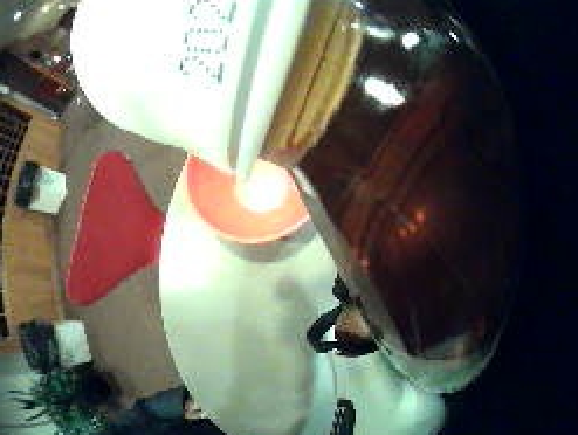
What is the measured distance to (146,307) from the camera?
3.265 ft

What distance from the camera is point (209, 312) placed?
0.25 meters

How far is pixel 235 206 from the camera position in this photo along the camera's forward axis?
24.7cm

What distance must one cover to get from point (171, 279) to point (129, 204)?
39.0 cm

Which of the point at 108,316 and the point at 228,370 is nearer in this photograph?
the point at 228,370

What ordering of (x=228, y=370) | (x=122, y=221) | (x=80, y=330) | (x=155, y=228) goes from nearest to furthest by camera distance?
(x=228, y=370), (x=122, y=221), (x=155, y=228), (x=80, y=330)

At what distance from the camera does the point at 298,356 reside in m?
0.23

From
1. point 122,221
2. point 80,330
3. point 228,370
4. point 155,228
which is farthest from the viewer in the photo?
point 80,330

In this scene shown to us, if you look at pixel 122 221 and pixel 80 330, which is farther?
pixel 80 330

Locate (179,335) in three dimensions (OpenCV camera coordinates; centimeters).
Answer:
(-16.9, 21.4, 23.9)

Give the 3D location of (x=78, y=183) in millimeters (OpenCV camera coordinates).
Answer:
(-2530, -430, 1180)

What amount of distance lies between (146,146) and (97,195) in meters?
1.26

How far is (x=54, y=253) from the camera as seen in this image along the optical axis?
1.04 m

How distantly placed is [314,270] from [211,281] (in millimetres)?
153

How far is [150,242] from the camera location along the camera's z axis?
55.3 centimetres

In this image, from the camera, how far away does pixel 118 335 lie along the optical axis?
3.096ft

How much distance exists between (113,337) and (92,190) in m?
1.73

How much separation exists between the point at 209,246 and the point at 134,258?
47.8 cm

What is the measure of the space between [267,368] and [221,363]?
76 millimetres

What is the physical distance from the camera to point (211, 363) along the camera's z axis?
0.759ft

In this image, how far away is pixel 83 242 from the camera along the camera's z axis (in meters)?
0.28

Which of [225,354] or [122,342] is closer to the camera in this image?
[225,354]

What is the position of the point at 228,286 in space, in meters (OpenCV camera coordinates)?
(-0.085, 0.105, 0.252)
